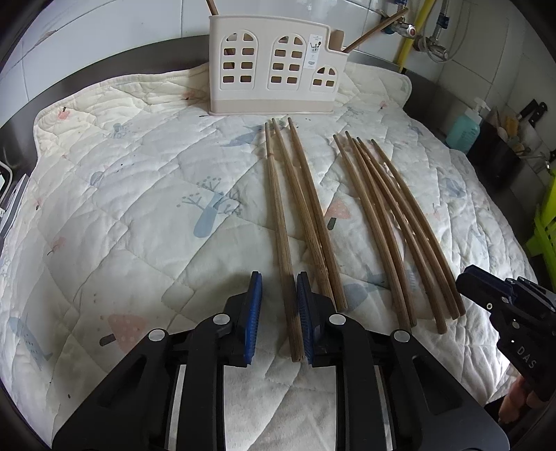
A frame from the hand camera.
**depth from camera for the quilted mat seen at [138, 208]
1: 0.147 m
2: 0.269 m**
1

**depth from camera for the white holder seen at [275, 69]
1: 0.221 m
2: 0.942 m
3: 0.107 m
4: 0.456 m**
1

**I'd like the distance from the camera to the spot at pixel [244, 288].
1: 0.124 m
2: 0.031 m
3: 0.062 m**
1

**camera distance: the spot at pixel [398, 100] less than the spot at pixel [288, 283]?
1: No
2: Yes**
1

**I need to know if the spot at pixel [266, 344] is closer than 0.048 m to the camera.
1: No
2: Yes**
1

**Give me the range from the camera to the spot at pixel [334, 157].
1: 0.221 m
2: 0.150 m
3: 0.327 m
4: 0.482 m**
1

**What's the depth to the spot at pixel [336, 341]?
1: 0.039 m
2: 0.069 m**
2

